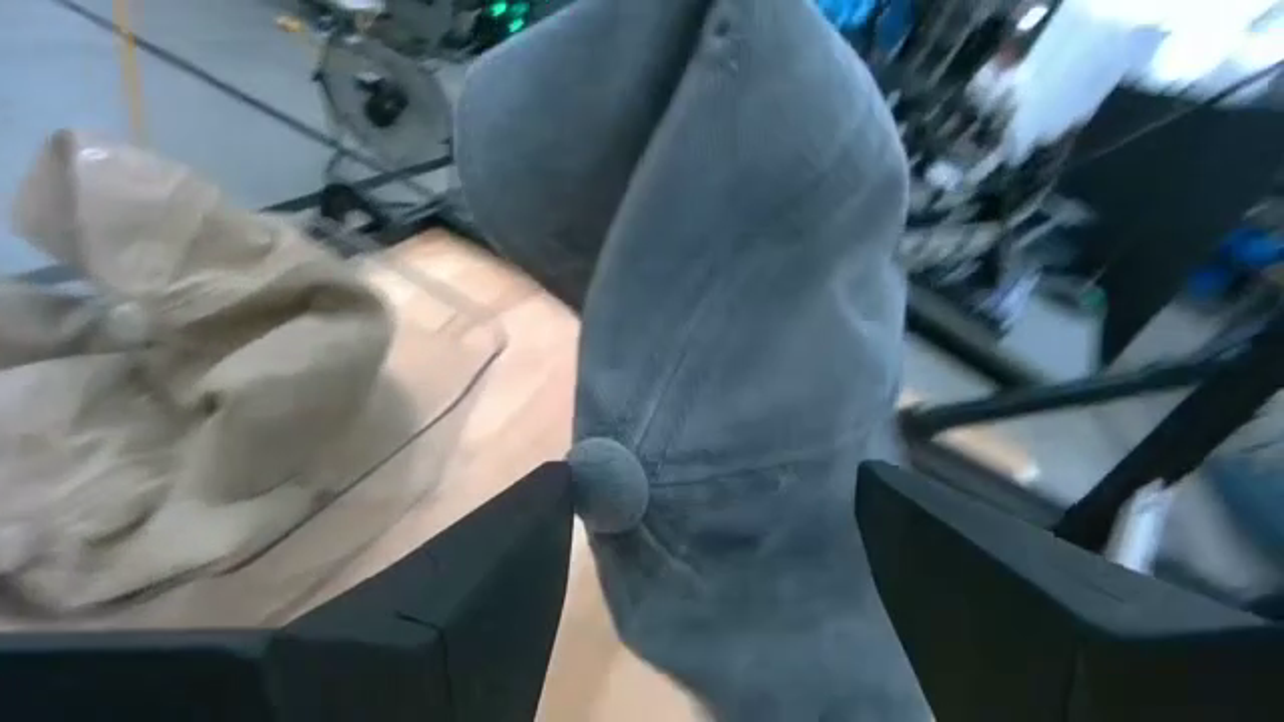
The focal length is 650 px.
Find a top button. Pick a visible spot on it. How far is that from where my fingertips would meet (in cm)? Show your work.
Where the fingertips would meet: at (707, 481), depth ≈ 11.0 cm
Top button: at (600, 482), depth ≈ 10.9 cm
Forward = object depth − fingertip depth = 10.9 − 11.0 = -0.1 cm
Right of the fingertips ≈ -1.8 cm
Down from the fingertips ≈ 0.0 cm
Total distance = √(forward² + right² + down²) = √((-0.1)² + (-1.8)² + 0.0²) = 1.8 cm
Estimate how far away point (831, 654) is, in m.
0.122
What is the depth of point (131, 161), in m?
0.278
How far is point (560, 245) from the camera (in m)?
0.124
